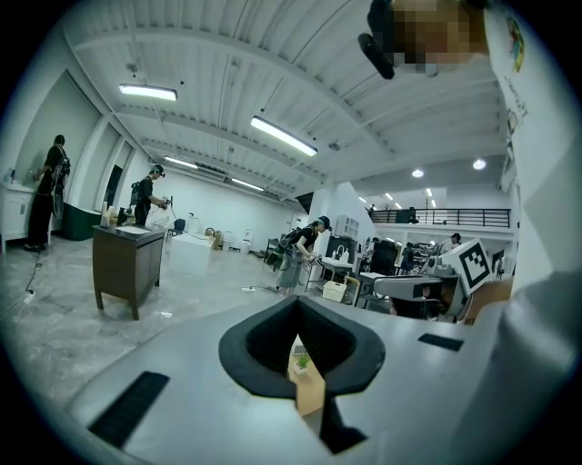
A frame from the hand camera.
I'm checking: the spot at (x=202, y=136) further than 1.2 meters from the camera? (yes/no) yes
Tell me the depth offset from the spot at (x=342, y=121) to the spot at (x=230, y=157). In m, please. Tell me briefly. It's 1.85 meters farther away.
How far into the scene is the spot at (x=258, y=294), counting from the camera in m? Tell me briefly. Around 2.14 meters.
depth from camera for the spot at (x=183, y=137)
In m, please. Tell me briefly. I'd say 2.60 meters.
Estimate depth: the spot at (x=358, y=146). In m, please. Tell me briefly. Its depth is about 2.13 meters.
